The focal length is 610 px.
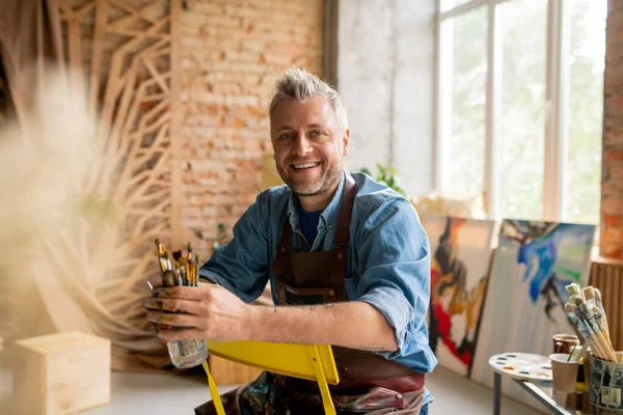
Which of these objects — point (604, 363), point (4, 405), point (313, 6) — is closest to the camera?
point (604, 363)

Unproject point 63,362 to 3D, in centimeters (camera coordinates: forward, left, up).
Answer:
(347, 141, -88)

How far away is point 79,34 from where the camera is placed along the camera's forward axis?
15.6 feet

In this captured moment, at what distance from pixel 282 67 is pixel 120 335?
265cm

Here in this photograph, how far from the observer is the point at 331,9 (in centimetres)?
551

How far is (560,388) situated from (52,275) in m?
3.52

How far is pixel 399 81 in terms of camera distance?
18.3ft

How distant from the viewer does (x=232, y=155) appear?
5.26m

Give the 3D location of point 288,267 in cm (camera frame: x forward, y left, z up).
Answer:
(180, 7, -18)

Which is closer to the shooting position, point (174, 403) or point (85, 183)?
point (174, 403)

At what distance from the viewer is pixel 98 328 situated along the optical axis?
4.53m

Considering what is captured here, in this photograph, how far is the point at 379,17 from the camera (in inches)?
216

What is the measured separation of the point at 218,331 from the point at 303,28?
15.6ft

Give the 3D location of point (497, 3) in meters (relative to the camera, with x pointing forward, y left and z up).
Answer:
(4.86, -1.49, 1.63)

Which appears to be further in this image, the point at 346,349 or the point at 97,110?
the point at 97,110

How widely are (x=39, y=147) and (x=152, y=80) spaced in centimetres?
102

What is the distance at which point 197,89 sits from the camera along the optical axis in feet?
16.8

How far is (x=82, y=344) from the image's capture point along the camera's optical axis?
3592 millimetres

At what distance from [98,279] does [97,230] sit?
15.2 inches

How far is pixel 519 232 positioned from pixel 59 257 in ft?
10.6

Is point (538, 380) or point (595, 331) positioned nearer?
point (595, 331)

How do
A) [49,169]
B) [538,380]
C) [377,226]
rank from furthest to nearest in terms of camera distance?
[49,169] > [538,380] > [377,226]

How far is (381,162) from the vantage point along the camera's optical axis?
5516 mm
